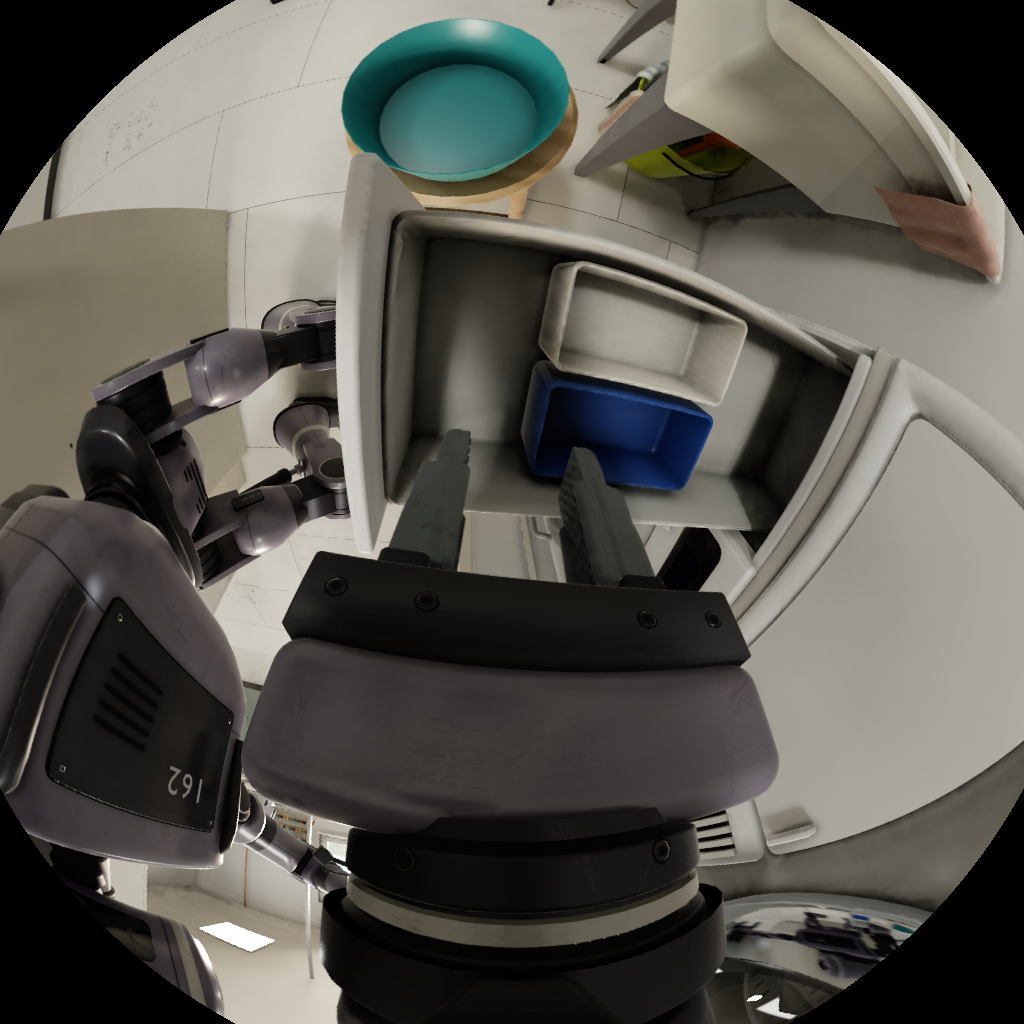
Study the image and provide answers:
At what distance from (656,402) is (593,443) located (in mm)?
85

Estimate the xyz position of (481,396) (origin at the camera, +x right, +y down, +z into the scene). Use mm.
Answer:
(-24, -89, 261)

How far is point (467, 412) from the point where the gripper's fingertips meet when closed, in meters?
0.135

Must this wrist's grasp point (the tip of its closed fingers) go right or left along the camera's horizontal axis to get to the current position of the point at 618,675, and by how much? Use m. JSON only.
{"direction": "right", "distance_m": 0.016}

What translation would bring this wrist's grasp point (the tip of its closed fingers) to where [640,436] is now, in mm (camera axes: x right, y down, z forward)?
(111, -47, 138)

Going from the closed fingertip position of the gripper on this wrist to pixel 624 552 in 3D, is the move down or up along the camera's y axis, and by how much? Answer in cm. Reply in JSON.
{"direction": "down", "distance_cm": 3.1}

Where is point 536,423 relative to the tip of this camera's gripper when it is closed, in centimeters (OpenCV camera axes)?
(1.4, -3.7, 7.1)

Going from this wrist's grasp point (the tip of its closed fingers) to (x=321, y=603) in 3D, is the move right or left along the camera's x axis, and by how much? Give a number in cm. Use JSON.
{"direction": "left", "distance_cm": 3.7}

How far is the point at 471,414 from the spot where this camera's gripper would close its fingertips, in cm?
13.5

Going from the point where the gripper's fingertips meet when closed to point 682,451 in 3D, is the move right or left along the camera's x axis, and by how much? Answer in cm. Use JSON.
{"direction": "right", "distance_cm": 13.6}

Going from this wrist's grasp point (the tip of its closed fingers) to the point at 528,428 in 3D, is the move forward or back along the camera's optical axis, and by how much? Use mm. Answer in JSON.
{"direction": "forward", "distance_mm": 95}

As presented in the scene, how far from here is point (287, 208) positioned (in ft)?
1.787

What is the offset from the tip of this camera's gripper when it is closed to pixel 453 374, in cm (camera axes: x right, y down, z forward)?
(-4.6, -8.3, 9.5)

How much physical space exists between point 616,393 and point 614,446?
0.305ft

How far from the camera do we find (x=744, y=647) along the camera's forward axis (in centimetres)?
6.1

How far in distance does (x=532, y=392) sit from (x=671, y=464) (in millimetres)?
133

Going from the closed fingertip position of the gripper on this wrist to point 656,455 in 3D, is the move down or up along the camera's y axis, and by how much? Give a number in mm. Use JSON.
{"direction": "up", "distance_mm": 31}

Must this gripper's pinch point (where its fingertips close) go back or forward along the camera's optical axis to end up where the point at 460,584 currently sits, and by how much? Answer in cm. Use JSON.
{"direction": "back", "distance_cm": 8.7}

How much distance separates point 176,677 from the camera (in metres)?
0.180

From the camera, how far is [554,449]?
271 mm
